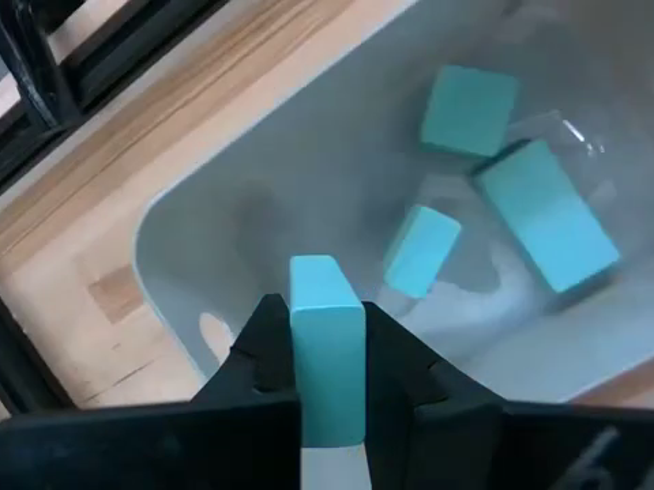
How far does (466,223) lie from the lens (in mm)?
206

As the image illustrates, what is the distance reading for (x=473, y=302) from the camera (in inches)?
8.31

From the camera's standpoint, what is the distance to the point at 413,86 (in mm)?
196

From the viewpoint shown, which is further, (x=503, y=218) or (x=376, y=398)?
(x=503, y=218)

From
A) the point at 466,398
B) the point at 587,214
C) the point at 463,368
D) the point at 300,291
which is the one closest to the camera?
the point at 466,398

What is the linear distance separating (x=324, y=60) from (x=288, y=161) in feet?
0.169

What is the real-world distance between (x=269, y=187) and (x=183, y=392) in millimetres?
124

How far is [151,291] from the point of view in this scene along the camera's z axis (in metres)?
0.143

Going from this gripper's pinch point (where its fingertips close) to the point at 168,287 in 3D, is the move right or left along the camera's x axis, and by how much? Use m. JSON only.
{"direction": "left", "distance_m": 0.059}

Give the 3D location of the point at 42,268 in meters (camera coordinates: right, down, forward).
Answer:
(-0.159, 0.013, 0.235)

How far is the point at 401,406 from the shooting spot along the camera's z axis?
0.205 ft

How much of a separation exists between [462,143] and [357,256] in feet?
0.232

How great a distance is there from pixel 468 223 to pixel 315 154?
77 millimetres

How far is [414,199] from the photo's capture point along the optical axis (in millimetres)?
206

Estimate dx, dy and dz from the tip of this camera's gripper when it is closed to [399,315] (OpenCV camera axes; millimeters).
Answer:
(32, 14, 105)

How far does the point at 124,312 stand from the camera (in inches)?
9.21

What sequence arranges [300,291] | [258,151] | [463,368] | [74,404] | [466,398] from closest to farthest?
[466,398] < [300,291] < [258,151] < [463,368] < [74,404]

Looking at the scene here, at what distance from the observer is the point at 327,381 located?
0.260 ft

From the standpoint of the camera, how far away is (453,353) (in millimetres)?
216

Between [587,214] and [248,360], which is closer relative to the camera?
[248,360]

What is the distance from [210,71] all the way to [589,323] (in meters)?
0.203

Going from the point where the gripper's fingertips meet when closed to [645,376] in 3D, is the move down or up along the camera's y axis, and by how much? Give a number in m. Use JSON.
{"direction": "down", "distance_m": 0.041}

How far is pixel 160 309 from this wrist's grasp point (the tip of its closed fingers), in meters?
0.068

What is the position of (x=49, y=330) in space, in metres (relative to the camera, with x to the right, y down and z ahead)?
(-0.159, 0.049, 0.241)

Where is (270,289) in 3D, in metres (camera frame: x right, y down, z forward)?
(-0.028, 0.022, 0.218)

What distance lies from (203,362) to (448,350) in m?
0.121

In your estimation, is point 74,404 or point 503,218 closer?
point 503,218
